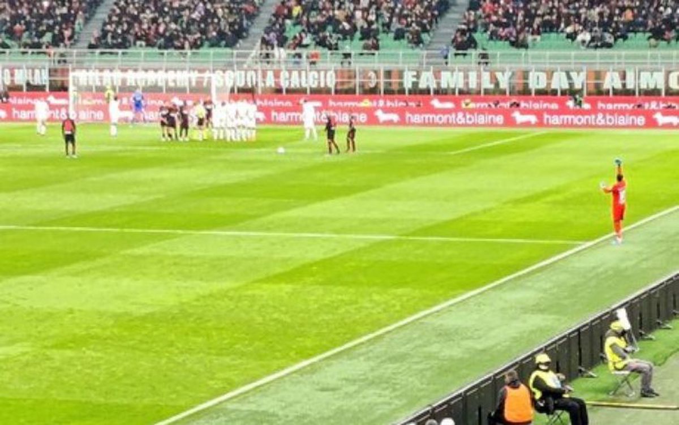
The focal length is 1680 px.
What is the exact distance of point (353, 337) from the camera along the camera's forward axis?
32.5 m

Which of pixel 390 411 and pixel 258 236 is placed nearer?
pixel 390 411

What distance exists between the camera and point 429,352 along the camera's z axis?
102ft

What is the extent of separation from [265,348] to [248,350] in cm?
33

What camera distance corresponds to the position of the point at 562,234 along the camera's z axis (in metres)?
45.8

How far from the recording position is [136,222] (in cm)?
4875

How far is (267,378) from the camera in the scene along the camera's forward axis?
29234 mm

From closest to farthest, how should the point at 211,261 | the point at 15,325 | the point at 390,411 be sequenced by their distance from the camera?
the point at 390,411, the point at 15,325, the point at 211,261

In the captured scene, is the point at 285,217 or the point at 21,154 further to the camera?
the point at 21,154

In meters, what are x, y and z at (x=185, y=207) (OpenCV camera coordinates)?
(-4.76, -0.14, 51.91)

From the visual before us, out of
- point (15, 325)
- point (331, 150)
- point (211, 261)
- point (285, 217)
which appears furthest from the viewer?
point (331, 150)

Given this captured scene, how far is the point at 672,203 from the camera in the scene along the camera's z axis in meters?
52.3

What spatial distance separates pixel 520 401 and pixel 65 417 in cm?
745

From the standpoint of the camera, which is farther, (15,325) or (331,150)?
(331,150)

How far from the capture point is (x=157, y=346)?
31.6 meters

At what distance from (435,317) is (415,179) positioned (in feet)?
82.4

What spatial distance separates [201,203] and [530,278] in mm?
16801

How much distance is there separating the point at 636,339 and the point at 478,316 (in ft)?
12.5

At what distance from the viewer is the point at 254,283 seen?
38188 mm

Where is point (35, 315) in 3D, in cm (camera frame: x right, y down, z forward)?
(-628, 213, 3466)

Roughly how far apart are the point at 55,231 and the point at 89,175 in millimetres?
14892

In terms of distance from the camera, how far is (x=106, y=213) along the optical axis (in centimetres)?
5078

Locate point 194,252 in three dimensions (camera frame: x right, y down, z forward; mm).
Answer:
(-3708, 1026, 42812)
